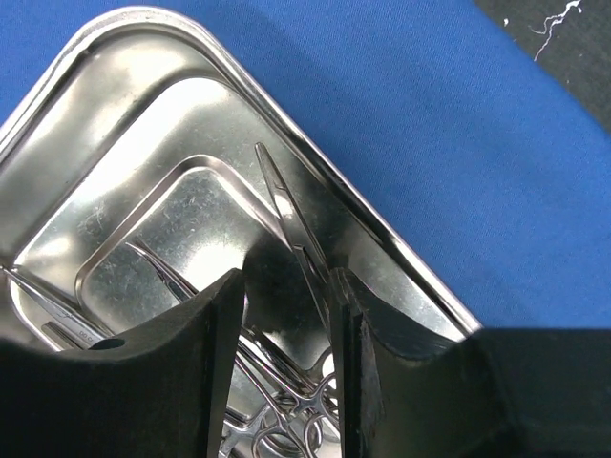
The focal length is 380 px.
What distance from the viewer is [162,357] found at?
0.216ft

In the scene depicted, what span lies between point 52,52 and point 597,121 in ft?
0.70

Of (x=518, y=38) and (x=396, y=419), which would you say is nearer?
(x=396, y=419)

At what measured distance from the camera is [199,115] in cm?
15.0

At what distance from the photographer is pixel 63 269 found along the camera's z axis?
0.17 meters

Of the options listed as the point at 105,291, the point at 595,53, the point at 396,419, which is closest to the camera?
the point at 396,419

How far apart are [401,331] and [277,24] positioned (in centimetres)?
12.1

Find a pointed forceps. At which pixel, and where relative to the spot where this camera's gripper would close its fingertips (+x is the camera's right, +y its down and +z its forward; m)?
[286, 215], offset (0.000, -0.024, 0.005)

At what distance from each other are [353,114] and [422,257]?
0.06 m

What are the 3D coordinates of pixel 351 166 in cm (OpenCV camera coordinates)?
(1.8, -2.6, 14.8)

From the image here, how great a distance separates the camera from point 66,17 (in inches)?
5.75

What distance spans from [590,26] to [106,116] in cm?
18.2

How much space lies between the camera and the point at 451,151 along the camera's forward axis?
14.4cm

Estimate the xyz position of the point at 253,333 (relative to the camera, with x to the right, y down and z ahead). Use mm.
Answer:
(-23, 44, 164)

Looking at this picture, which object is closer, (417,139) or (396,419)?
(396,419)

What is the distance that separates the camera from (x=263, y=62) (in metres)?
0.14

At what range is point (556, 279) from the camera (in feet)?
0.49

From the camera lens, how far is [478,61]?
13.7 centimetres
